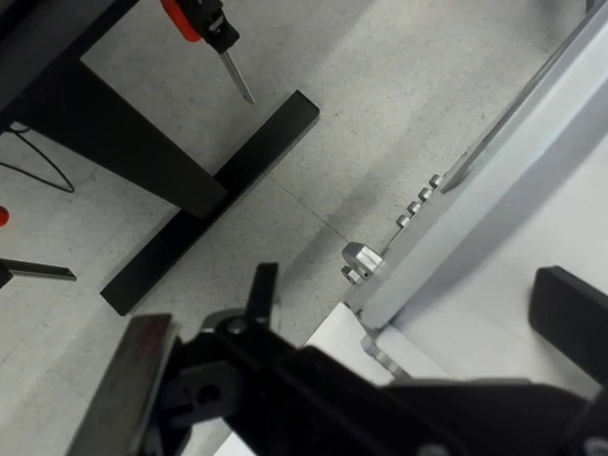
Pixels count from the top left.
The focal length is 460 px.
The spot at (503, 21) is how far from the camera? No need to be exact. I'd estimate 104 centimeters.
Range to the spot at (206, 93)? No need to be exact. Maybe 108 centimeters.
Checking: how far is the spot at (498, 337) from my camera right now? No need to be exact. The depth is 16 centimeters.
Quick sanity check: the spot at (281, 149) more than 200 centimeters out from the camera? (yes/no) no
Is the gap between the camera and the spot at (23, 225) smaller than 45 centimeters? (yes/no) no
